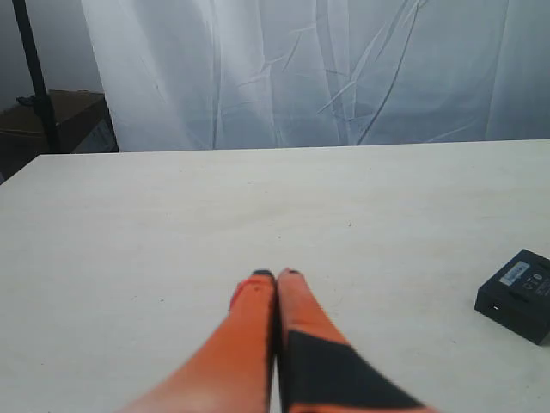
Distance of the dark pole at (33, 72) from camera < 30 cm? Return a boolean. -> False
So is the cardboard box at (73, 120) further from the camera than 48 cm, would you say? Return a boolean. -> True
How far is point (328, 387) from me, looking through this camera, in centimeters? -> 6.6 cm.
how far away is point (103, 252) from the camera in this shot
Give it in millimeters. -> 477 mm.
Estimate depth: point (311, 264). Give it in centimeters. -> 44.4 cm.
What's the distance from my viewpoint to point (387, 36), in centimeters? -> 76.0 cm.
